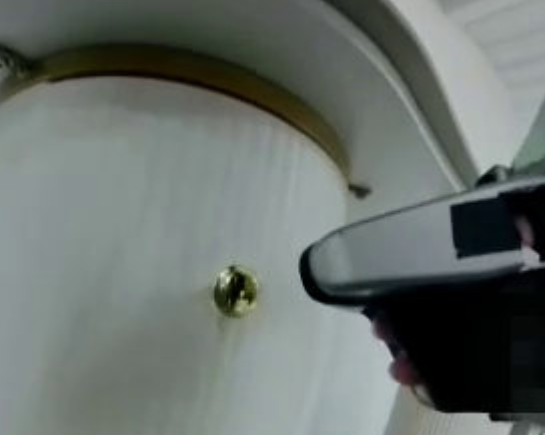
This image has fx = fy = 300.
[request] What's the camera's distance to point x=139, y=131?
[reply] 16.7 centimetres.
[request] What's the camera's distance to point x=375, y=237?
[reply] 11.7 centimetres.
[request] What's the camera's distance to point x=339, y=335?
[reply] 93.3 centimetres.
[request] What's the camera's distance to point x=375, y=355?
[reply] 102.3 centimetres.
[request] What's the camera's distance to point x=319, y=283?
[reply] 12.1 centimetres.
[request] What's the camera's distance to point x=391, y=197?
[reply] 37.5 centimetres.
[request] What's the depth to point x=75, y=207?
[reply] 14.7 centimetres.
